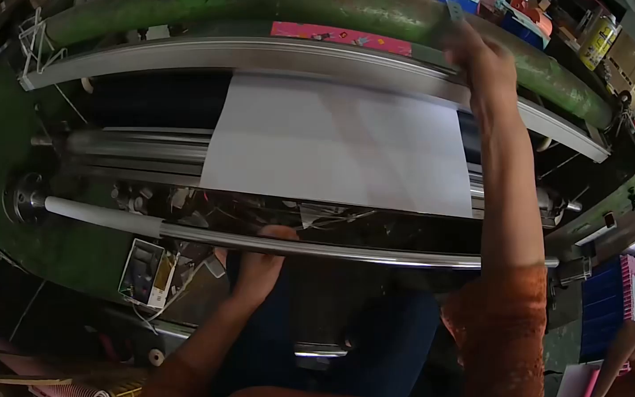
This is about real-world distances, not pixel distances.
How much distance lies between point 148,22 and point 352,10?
0.934ft

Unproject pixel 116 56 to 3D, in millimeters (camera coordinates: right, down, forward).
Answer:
(-297, -213, 279)

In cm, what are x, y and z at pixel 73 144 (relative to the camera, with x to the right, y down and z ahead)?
(-53.6, -12.0, 40.9)

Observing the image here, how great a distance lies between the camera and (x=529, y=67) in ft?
0.932

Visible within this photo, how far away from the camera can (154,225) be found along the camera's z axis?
0.336 meters

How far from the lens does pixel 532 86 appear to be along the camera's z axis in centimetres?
30.6

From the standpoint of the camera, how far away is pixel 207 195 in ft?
3.397

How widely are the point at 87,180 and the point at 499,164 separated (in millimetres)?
816

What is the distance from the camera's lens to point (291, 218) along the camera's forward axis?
3.385 feet

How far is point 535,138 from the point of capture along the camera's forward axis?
509 mm

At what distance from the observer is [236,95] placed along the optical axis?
1.533ft

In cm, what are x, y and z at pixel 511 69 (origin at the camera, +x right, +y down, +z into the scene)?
(19.7, -13.0, 20.0)

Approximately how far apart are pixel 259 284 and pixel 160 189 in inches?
35.08

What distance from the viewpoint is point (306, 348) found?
0.910 m

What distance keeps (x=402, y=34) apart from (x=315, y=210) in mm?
823

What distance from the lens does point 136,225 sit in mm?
339
